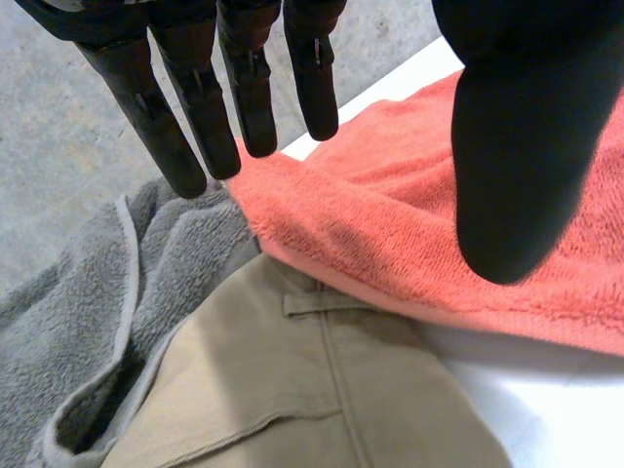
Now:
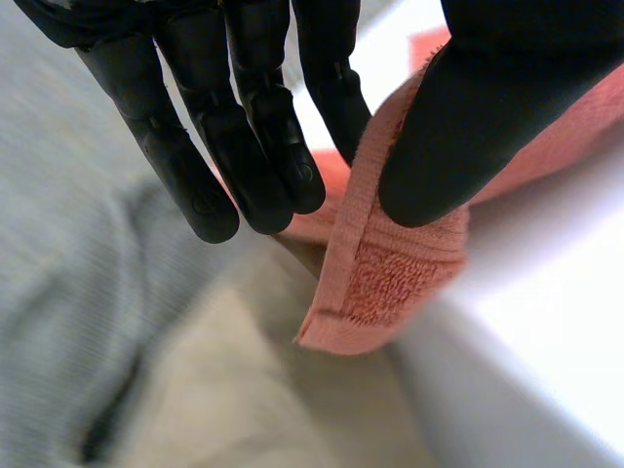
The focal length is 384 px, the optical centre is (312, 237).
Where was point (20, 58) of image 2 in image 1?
[43, 77]
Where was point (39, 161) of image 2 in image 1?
[43, 175]
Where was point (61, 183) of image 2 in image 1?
[62, 200]
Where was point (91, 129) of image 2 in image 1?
[100, 149]
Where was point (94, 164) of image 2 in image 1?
[98, 184]
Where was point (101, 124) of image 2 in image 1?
[111, 145]
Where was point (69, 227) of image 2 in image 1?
[62, 246]
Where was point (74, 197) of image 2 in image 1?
[73, 215]
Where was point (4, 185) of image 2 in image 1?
[3, 197]
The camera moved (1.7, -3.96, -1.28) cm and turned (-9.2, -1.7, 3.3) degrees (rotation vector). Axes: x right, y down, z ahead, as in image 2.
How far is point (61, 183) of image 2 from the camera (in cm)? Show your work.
Match in image 1: (62, 200)
Lens distortion: small
Corrected for the turn = (62, 200) rotated by (9.2, 1.7, -3.3) degrees = (68, 152)
Shift in y = 152 - 183 = -31 px
Pixels from centre = 152 - 237 = -85 px
Depth = (focal length * move down - pixels from centre * move ahead) / shift = (384 * (-3.96) - (-85) * (-1.28)) / (-31) = (-1520.64 - 108.8) / (-31) = -1629.44 / (-31) = 52.6 cm
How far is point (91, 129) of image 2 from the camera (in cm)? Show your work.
Match in image 1: (100, 149)
Lens distortion: small
Corrected for the turn = (100, 149) rotated by (9.2, 1.7, -3.3) degrees = (98, 96)
Shift in y = 96 - 129 = -33 px
Pixels from centre = 96 - 237 = -141 px
Depth = (focal length * move down - pixels from centre * move ahead) / shift = (384 * (-3.96) - (-141) * (-1.28)) / (-33) = (-1520.64 - 180.48) / (-33) = -1701.12 / (-33) = 51.5 cm
